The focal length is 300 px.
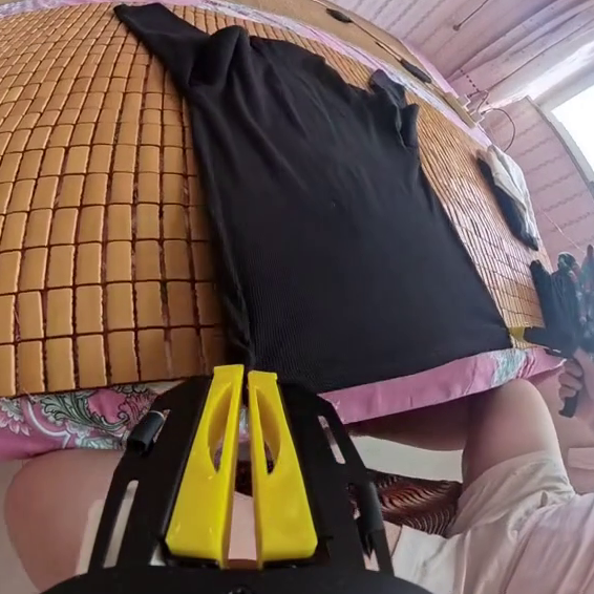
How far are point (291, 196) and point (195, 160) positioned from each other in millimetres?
109

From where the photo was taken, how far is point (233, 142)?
320 mm

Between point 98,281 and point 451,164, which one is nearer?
point 98,281

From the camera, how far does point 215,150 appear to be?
0.994 feet

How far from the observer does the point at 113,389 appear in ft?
0.590

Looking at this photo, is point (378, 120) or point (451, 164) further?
point (451, 164)

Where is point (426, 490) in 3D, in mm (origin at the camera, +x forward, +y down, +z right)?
(398, 301, 228)

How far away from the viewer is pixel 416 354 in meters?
0.343

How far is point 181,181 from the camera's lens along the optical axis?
0.271 m

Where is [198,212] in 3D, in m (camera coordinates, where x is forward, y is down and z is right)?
(0.267, -0.082, -0.088)

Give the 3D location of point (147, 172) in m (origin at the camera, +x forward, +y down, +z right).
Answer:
(0.259, -0.128, -0.138)

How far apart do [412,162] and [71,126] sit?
55.5 cm

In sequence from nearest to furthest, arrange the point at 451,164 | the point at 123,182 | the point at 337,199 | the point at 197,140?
the point at 123,182 < the point at 197,140 < the point at 337,199 < the point at 451,164

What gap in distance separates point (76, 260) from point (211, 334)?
12.8 centimetres

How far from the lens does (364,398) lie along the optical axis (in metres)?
0.317

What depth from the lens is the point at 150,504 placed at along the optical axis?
0.053 m

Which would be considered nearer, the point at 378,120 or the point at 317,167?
the point at 317,167

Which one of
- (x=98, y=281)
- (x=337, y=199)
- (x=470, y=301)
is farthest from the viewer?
(x=470, y=301)

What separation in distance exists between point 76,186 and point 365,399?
14.45 inches

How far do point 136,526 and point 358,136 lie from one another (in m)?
0.561

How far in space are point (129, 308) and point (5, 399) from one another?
0.393 feet

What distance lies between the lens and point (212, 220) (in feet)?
0.874

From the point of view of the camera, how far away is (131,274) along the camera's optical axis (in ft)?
0.703
